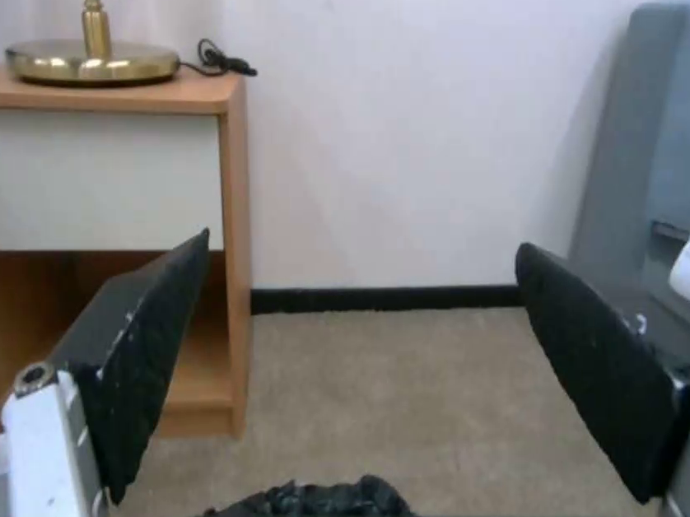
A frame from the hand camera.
The photo places the spot at pixel column 631, row 201 at a depth of 86.2 centimetres.
The distance between the camera and the spot at pixel column 426, row 18 comes out to 84.0 centimetres.
The spot at pixel column 366, row 110 has a depth from the camera of 87.8 centimetres.
The spot at pixel column 496, row 44 and the spot at pixel column 48, row 66 differ in depth, and the closer of them is the spot at pixel column 48, row 66.
distance from the spot at pixel column 496, row 44 to the spot at pixel column 426, row 18 is roughly 16.4 centimetres
The spot at pixel column 672, row 2 has a depth from the camera of 79.7 centimetres.
The spot at pixel column 500, row 352 appears at a camera distance of 94.2 centimetres.
